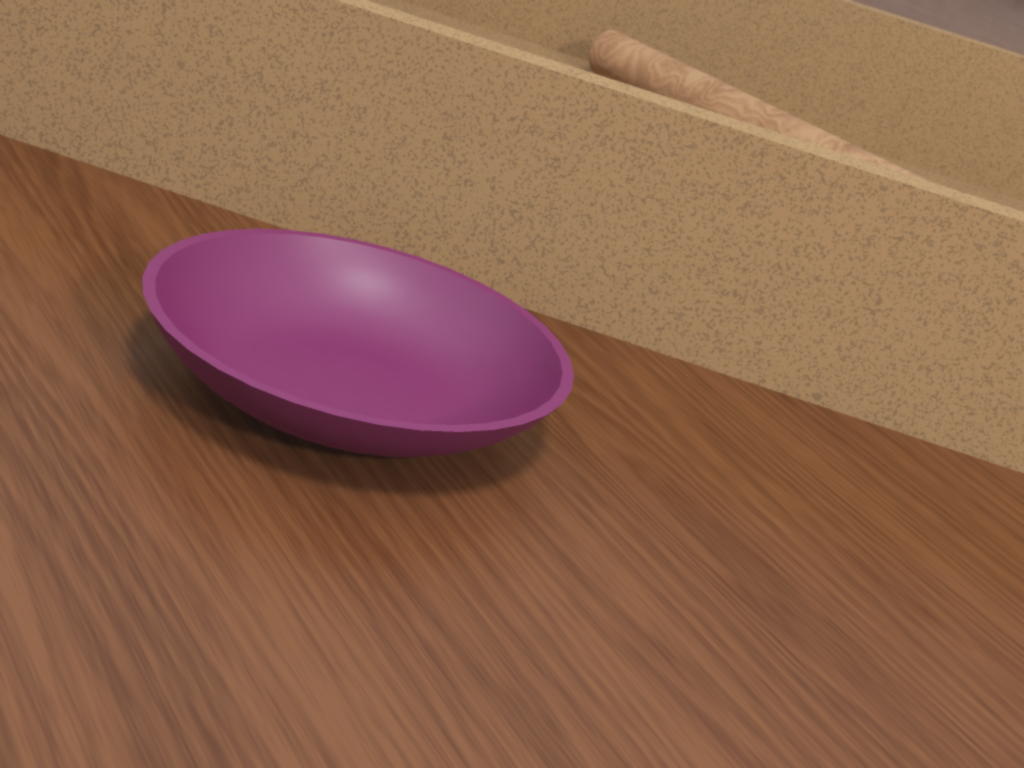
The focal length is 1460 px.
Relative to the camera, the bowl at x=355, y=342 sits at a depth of 39.9 centimeters.
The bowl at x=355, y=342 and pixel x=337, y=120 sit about 9.1 centimeters from each other.
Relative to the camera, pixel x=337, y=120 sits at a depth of 45.4 centimeters.
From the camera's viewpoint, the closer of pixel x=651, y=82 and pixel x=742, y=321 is pixel x=742, y=321.
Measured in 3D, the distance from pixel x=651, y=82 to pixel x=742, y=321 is 32.5 centimeters.
